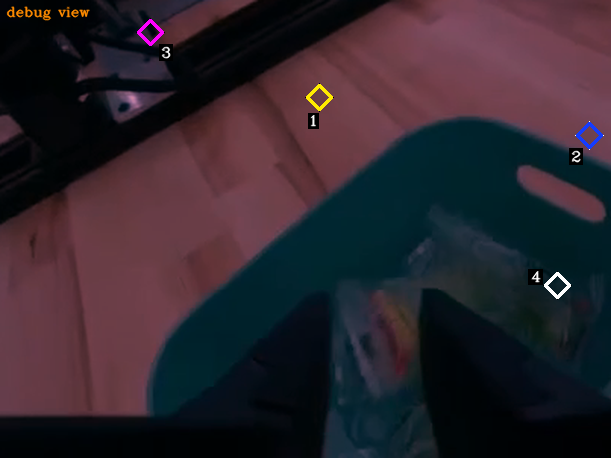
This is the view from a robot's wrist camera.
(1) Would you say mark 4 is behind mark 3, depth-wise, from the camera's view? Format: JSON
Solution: {"answer": false}
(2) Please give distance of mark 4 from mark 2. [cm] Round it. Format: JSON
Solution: {"answer_cm": 10}
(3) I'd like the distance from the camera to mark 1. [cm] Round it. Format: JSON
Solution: {"answer_cm": 33}
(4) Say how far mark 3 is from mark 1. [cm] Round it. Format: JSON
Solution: {"answer_cm": 24}
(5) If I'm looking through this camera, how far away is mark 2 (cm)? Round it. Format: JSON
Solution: {"answer_cm": 23}
